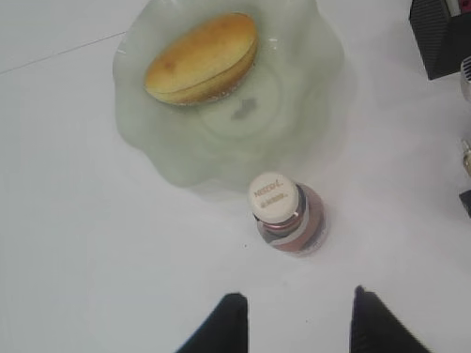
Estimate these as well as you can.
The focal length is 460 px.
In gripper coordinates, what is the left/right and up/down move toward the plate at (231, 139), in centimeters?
It's 6.7 centimeters to the left and 3.6 centimeters down.
